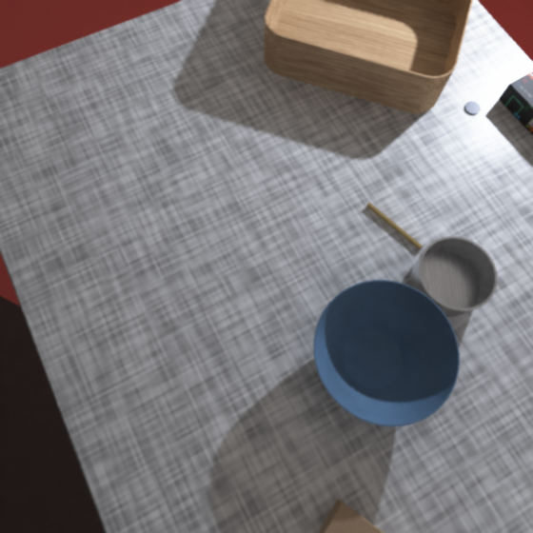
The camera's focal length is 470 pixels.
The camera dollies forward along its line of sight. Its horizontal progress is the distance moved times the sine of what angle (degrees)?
20 deg.
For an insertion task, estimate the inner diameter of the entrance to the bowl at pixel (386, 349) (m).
0.126 m.
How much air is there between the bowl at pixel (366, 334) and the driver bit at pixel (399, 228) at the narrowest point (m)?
0.079 m.
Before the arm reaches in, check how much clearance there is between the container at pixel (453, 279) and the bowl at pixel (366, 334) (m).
0.017 m.
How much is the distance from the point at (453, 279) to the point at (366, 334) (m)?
0.111 m.
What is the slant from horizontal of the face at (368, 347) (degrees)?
0 deg.
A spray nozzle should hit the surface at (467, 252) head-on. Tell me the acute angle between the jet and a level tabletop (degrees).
4 deg.
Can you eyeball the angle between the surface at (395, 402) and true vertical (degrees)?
39 deg.
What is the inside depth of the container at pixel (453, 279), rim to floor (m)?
0.030 m.
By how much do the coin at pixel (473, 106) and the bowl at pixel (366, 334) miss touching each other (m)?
0.265 m.
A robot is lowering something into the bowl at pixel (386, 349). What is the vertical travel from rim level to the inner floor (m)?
0.053 m.
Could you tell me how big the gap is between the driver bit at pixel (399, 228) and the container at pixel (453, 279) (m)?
0.006 m.
